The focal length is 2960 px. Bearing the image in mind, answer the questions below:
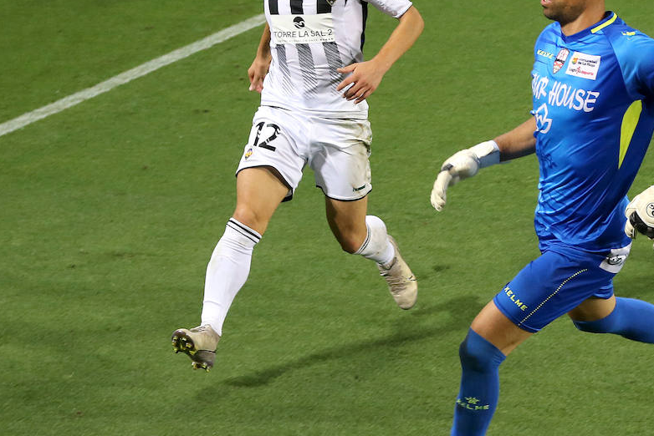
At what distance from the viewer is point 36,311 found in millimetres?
14045

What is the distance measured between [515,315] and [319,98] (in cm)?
314

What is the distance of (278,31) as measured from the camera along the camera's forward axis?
1309cm

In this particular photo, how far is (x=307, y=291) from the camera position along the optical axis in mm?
14257

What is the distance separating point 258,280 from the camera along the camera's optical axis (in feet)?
47.7

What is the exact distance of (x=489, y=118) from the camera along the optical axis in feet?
59.9

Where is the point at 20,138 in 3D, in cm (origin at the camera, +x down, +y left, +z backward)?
(-50, 192, -1858)

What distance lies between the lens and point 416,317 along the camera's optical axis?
13.6 m

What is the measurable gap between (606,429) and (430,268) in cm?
330

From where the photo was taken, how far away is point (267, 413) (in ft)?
39.3

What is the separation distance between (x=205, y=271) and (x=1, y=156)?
3.58 metres

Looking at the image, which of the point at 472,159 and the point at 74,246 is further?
the point at 74,246

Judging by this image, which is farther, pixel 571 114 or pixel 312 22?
pixel 312 22

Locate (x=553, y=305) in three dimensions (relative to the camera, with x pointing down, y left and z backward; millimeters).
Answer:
(301, -779, -10211)

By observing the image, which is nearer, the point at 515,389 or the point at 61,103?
the point at 515,389

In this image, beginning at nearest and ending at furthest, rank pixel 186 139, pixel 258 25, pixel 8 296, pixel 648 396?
pixel 648 396, pixel 8 296, pixel 186 139, pixel 258 25

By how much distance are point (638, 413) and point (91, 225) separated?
504 centimetres

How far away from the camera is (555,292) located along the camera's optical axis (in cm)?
1018

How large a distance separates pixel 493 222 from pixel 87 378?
3540mm

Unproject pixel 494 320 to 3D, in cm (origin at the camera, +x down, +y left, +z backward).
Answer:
(35, -57, -1012)

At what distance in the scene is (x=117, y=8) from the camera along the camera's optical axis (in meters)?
23.3

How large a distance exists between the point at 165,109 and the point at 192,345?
799cm

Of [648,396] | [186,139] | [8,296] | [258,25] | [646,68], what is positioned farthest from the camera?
[258,25]
